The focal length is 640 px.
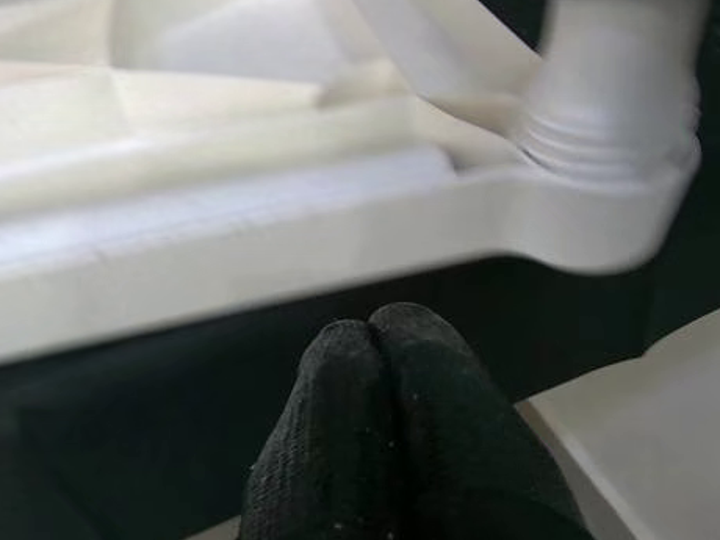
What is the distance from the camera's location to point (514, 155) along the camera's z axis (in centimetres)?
17.5

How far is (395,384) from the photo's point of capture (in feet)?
0.252

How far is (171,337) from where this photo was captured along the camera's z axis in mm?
180

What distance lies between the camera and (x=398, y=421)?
2.82 inches

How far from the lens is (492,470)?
0.062 m

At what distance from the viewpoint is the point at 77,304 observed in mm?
167

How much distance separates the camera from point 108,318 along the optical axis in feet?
0.568

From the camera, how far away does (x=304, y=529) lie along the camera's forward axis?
0.194ft

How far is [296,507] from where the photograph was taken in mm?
61

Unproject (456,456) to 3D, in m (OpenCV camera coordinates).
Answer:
(0.010, 0.018, 0.064)
